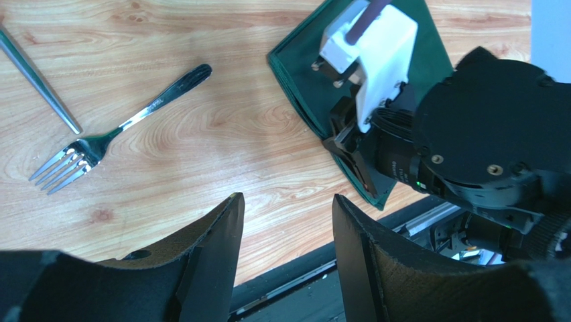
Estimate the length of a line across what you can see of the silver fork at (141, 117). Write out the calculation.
Physical size ≈ 16.4 cm
Edge pixels: (36, 184), (211, 74)
Apparent size = √((211 − 36)² + (184 − 74)²) = 207 px
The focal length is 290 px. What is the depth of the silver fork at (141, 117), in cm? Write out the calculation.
Depth = focal length × physical size / apparent size = 290 × 16.4 / 207 = 23.0 cm
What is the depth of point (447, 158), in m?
0.126
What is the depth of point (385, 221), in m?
0.416
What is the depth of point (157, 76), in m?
0.252
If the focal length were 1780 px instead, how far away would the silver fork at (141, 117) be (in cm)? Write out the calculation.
Depth = focal length × physical size / apparent size = 1780 × 16.4 / 207 = 141.0 cm
